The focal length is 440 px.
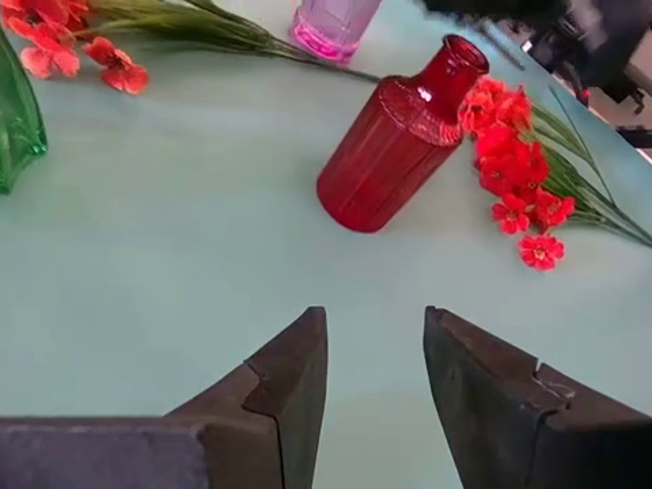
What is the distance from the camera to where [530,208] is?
398mm

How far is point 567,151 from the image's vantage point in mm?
519

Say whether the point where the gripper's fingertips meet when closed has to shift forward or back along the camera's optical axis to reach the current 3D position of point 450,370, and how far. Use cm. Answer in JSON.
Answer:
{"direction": "back", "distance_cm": 2.2}

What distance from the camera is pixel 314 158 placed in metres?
0.319

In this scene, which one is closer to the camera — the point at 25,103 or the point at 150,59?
the point at 25,103

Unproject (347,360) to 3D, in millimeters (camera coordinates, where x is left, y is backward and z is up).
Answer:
(-11, -237, -63)

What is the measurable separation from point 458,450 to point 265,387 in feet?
0.144

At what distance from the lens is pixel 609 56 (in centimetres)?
25.9

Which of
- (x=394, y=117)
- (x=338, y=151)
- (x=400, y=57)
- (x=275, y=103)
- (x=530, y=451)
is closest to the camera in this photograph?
(x=530, y=451)

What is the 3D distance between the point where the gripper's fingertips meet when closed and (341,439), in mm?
126

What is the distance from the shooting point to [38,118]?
0.695ft

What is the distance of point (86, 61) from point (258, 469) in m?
0.298

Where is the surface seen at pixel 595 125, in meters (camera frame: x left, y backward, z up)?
(-0.350, -0.558, 0.155)

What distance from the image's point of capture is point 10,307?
0.181 meters

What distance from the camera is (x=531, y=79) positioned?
1.851ft

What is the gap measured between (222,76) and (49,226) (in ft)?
0.564

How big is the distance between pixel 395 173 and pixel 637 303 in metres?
0.317

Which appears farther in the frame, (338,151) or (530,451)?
(338,151)

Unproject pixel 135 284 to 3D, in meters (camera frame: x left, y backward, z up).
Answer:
(0.090, -0.209, -0.019)

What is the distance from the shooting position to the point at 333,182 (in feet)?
0.931

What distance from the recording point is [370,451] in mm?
213

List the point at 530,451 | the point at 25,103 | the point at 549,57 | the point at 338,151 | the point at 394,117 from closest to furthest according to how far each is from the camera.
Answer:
1. the point at 530,451
2. the point at 25,103
3. the point at 394,117
4. the point at 338,151
5. the point at 549,57

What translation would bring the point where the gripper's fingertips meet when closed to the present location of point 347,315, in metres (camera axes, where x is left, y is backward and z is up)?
(0.001, -0.144, -0.021)

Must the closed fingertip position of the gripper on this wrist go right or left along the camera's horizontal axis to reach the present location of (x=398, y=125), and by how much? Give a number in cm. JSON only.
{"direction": "right", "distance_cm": 2.6}

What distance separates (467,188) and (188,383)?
293mm

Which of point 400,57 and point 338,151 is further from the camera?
point 400,57

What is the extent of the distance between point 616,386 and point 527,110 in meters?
0.283
